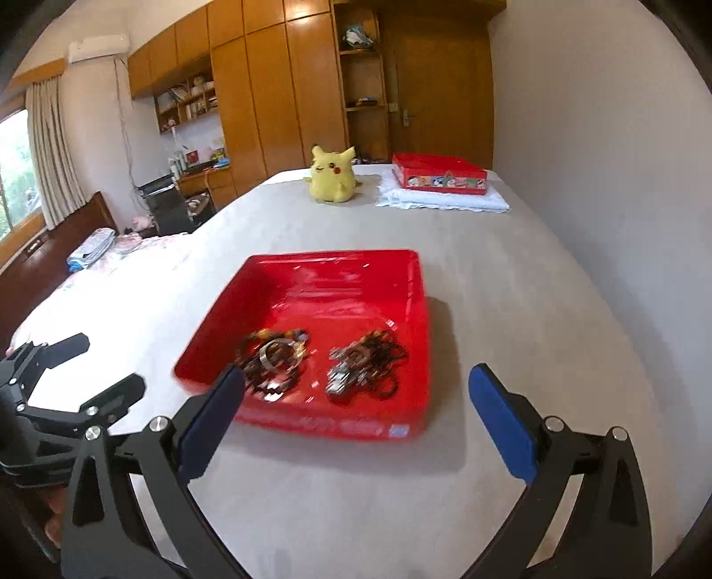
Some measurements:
depth of the point at 382,108	189 cm.
deeper of the point at 570,357 and the point at 488,95	The point at 488,95.
depth of the point at 306,139	190 cm.
true distance the point at 306,139 to the point at 357,121	47 cm.
sensor-to-point at 236,302 distance	35 cm.
camera depth of the point at 513,328	31 cm.
camera-to-point at 357,121 distance	198 cm.
